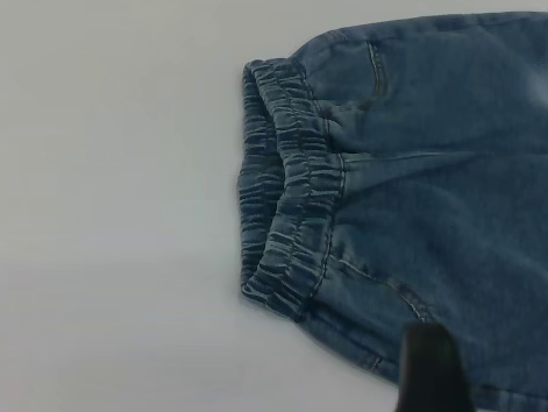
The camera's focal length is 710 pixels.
In camera coordinates, the spot at (40, 57) has a depth of 633 millimeters.
When the spot at (50, 14) and the spot at (173, 305) are compared by distance to the camera, the closer is the spot at (173, 305).
From where the picture was taken, the spot at (61, 187) is about 547 millimeters away.
Relative to the camera, the spot at (146, 264) sits at a depth of 504 millimeters.
The camera is separated from the spot at (84, 136) by 582 millimeters.
Along the camera's viewing axis, the spot at (505, 11) is 737 millimeters out.
Straight-line distance, the spot at (505, 11) to the spot at (61, 187): 481 millimeters.
